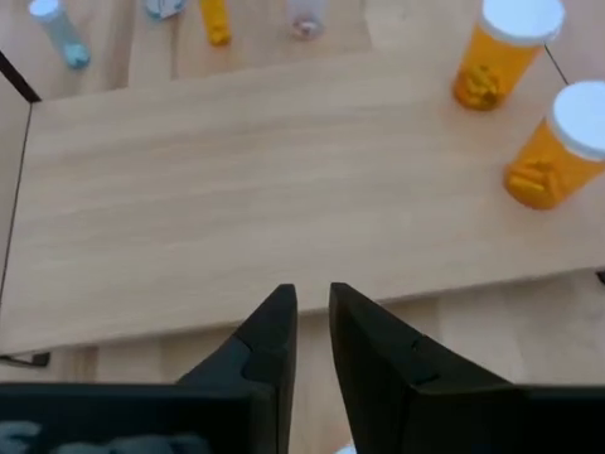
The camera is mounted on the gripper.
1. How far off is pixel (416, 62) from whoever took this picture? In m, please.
0.320
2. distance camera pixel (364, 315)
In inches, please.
3.3
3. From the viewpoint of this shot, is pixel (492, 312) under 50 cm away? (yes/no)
yes
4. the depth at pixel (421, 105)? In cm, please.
30.2
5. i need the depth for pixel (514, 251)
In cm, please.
25.4
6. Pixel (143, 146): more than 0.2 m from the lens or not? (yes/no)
yes
